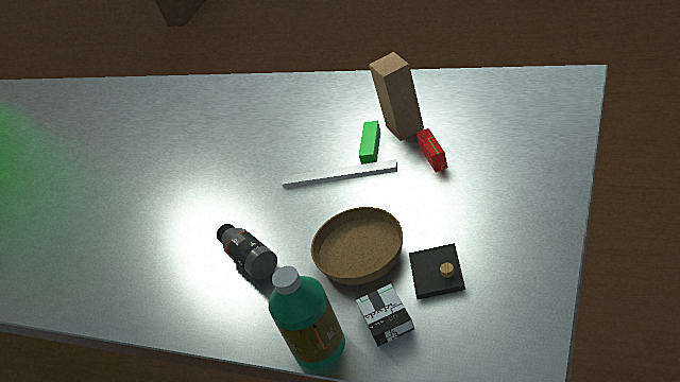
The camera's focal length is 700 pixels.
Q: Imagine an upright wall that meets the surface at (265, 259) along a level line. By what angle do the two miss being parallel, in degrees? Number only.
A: 1
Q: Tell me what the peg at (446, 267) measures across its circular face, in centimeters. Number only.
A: 1.7
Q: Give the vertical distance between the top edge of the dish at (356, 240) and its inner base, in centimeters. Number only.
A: 1.7
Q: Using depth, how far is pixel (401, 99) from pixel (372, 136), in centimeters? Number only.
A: 7.7
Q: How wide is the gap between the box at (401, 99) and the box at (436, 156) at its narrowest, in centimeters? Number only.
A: 3.6
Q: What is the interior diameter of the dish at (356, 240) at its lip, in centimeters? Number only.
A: 12.2
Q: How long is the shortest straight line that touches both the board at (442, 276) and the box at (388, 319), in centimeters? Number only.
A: 2.1
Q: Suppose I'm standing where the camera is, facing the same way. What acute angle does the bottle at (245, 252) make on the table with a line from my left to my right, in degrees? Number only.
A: 50
